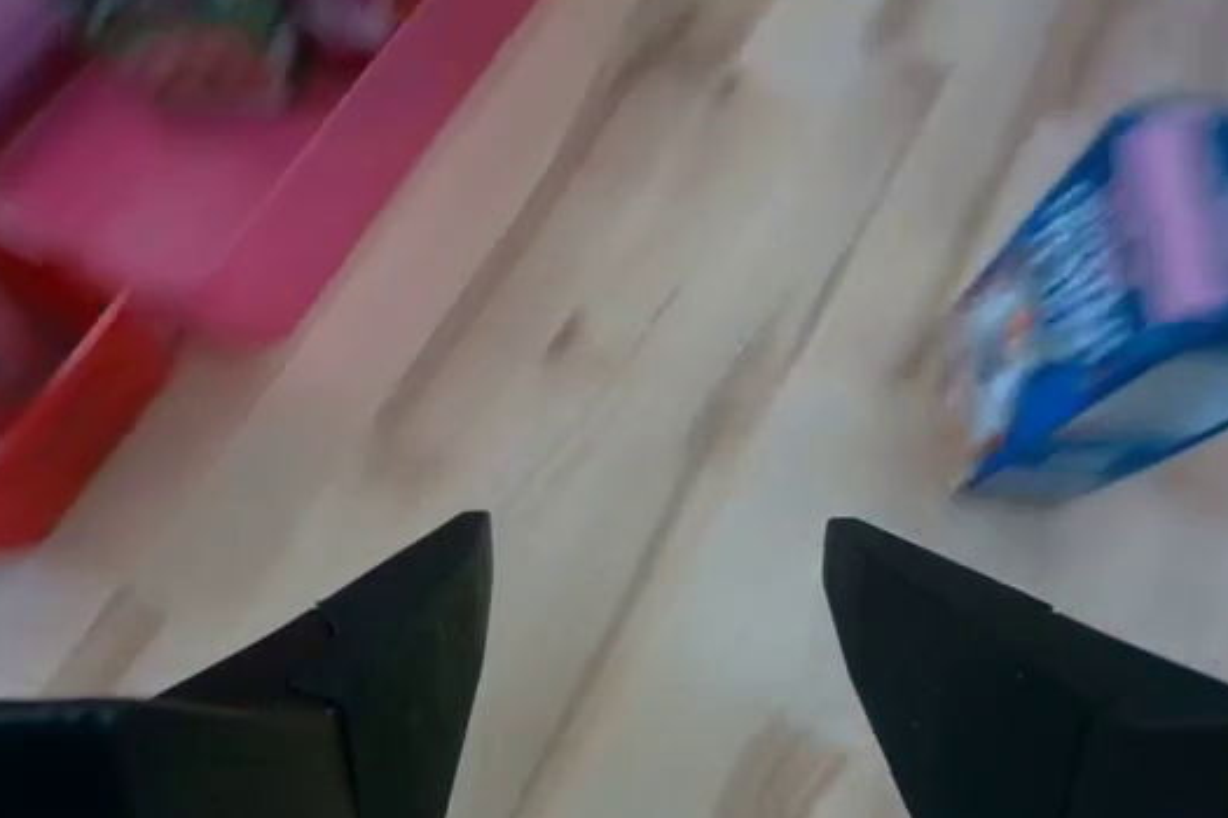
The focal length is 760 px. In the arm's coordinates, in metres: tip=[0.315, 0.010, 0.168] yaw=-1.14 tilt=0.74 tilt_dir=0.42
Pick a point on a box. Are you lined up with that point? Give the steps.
Box: at (1137, 323)
Going straight down, the gripper lands at: (616, 650)
Gap right in the picture: about 0.120 m
Gap up in the picture: about 0.064 m
Picture right, in the arm's axes = (cos(yaw), sin(yaw)) = (cos(-1.14), sin(-1.14)) = (0.418, -0.909)
Picture up, in the arm's axes = (-sin(yaw), cos(yaw)) = (0.909, 0.418)
Move = gap right * picture right + gap up * picture up = 0.120 * (0.418, -0.909) + 0.064 * (0.909, 0.418) = (0.108, -0.082) m
New position = tip + move = (0.315, 0.010) + (0.108, -0.082) = (0.423, -0.072) m
Length of the move = sqrt(0.108^2 + (-0.082)^2) = 0.136 m
Lined up (within 0.02 m)? 0.136 >= 0.02, so no
